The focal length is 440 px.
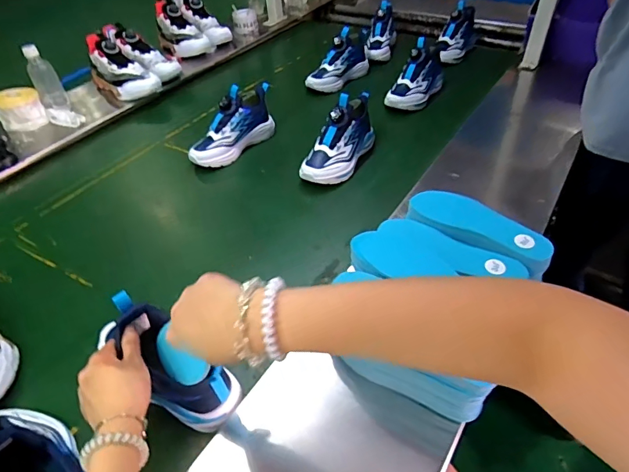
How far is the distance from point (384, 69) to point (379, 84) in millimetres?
101

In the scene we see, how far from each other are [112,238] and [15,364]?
27.1 centimetres

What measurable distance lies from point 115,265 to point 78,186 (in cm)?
28.4

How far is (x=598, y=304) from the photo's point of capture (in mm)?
287

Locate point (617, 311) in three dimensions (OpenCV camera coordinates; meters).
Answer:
(0.195, 0.049, 0.281)

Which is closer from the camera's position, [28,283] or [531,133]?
[28,283]

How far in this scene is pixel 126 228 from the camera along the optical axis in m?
0.828

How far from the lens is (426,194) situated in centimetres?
67.2

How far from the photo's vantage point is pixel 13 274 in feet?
2.459

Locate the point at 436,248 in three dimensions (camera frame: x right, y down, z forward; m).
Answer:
(0.169, 0.017, 0.605)

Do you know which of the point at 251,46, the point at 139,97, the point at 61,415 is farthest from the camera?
the point at 251,46

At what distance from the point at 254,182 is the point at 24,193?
1.643 feet

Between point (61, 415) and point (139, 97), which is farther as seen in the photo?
point (139, 97)

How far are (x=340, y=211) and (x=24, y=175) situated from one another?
2.445ft

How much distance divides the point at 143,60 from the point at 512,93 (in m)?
0.989

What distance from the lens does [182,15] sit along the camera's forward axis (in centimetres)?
130.0

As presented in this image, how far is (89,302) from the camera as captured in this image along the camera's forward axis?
0.699 metres

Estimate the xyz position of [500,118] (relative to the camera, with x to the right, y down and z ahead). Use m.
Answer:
(0.527, -0.332, 1.233)

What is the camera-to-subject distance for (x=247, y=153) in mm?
995

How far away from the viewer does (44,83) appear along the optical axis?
1.049 m

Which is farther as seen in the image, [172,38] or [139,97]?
[172,38]

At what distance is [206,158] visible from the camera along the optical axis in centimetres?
92.3

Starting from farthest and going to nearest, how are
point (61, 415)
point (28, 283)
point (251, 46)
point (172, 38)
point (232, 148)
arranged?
1. point (251, 46)
2. point (172, 38)
3. point (232, 148)
4. point (28, 283)
5. point (61, 415)
